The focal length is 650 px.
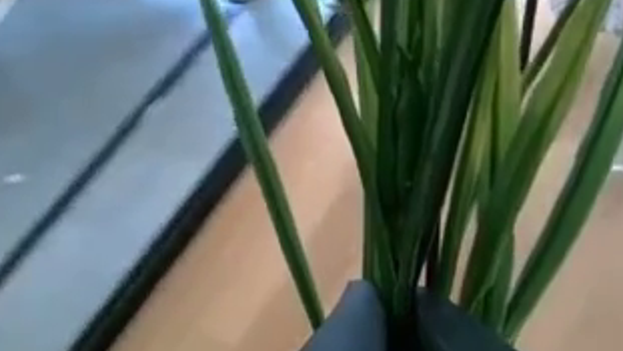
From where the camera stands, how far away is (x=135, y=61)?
2.48 m

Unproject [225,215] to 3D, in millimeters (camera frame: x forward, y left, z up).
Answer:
(565, 75, -35)

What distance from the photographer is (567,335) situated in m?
0.41

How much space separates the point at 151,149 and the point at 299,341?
1723mm

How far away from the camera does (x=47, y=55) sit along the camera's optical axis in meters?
2.70

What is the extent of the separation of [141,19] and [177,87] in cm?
55.2

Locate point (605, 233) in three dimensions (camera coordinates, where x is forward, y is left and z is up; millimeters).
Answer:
(457, -209, -42)

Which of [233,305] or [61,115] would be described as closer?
[233,305]

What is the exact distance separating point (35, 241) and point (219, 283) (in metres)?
1.63

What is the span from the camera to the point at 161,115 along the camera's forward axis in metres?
2.21

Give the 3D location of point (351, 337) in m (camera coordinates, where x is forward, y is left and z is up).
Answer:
(0.082, -0.005, -0.021)

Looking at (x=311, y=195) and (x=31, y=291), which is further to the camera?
(x=31, y=291)

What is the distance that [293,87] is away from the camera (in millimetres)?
651

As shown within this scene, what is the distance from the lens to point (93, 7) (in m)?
2.86

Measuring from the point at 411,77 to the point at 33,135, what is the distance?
2454 mm

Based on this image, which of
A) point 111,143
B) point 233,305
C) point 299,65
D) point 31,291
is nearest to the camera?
point 233,305

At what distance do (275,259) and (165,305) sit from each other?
96 mm

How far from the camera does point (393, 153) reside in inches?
4.19

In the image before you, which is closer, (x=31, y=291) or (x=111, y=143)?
(x=31, y=291)

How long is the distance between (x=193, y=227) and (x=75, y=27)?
2.50 m

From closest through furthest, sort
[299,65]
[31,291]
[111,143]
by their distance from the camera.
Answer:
[299,65]
[31,291]
[111,143]

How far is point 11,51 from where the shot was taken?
9.230 ft

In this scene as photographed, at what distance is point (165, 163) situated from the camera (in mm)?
2033
